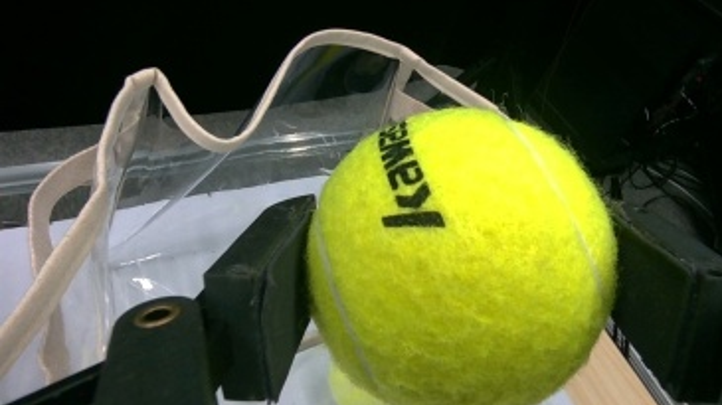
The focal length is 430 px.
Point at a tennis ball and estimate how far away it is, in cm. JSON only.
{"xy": [461, 247], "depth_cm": 6.9}
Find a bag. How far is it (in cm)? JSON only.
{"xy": [121, 242], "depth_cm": 37.3}
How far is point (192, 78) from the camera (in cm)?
111.3
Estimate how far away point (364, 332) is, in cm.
7.4
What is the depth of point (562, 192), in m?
0.075
